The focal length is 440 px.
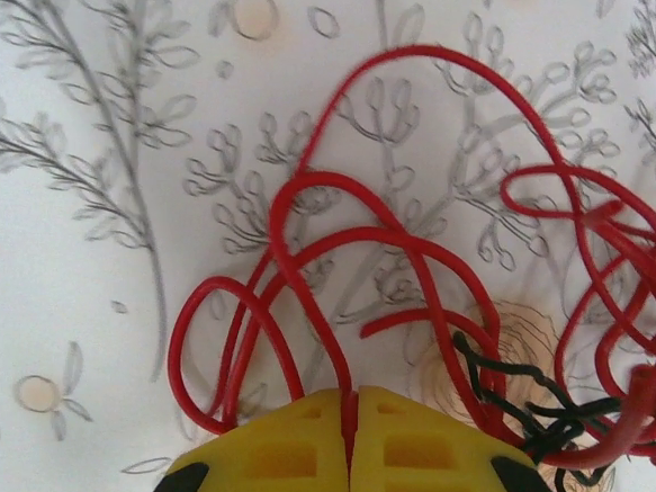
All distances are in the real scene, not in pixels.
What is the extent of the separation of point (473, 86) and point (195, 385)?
90 millimetres

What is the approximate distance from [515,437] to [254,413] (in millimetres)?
56

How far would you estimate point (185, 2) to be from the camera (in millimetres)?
86

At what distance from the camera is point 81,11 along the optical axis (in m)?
0.08

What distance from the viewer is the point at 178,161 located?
0.09m

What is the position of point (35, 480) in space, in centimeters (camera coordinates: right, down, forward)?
(-6.5, 5.2, 9.8)

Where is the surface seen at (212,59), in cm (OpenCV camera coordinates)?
(-2.3, -3.7, 8.8)

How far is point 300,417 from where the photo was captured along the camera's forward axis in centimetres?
7.7

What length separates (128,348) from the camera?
0.10 m

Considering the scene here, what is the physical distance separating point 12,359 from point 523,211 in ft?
0.37

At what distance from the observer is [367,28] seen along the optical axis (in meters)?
0.09

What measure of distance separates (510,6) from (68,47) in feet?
0.30

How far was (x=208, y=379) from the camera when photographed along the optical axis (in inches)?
3.79

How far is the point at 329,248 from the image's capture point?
86 millimetres
